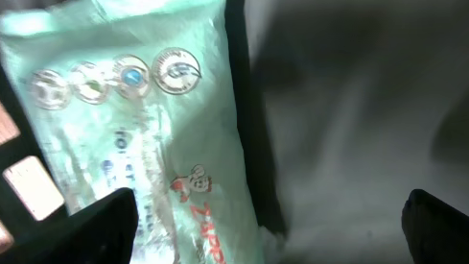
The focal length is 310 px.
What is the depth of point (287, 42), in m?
0.110
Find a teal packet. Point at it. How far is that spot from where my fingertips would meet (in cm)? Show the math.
Where the fingertips would meet: at (264, 207), depth ≈ 9.5 cm
Teal packet: at (115, 59), depth ≈ 9.9 cm
Forward = object depth - fingertip depth = 9.9 - 9.5 = 0.4 cm
Right of the fingertips ≈ -4.8 cm
Down from the fingertips ≈ -4.6 cm
Distance = √(forward² + right² + down²) = √(0.4² + (-4.8)² + (-4.6)²) = 6.7 cm
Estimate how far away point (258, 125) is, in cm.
12.4
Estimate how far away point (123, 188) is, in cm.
10.0
